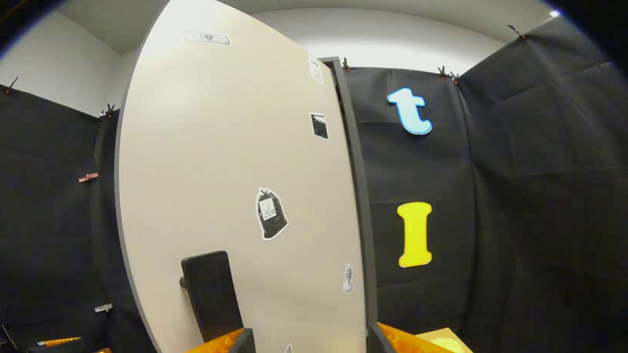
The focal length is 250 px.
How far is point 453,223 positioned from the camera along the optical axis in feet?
3.04

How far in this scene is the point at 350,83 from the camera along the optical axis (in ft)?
3.38

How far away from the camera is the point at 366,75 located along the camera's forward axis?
1.05 m

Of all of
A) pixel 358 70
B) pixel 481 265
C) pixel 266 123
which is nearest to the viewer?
pixel 266 123

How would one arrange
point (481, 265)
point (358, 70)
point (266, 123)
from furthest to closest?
point (358, 70)
point (481, 265)
point (266, 123)

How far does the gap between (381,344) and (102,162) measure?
99.6 centimetres

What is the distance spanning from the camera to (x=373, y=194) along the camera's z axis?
94.9cm

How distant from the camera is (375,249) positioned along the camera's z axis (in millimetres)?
919

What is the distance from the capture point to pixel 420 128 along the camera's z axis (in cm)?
99.0

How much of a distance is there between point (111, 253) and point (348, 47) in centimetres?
146.2

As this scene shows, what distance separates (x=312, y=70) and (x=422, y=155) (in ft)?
2.42

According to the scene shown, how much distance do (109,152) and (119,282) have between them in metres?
0.53

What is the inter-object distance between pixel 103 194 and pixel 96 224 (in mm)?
125

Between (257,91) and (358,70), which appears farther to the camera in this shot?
(358,70)

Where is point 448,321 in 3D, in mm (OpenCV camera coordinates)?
(663, 740, 843)

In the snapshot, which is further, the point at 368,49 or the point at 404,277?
the point at 368,49

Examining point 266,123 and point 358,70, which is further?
point 358,70

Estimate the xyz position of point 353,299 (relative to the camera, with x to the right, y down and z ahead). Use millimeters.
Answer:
(66, 219, 344)

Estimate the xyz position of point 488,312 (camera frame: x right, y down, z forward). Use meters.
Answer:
(0.773, 0.604, 0.694)

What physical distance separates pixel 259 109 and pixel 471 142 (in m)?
1.06

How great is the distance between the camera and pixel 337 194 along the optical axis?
35.8 centimetres

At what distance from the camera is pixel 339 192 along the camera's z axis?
36.5 centimetres

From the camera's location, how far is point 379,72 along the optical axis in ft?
3.47
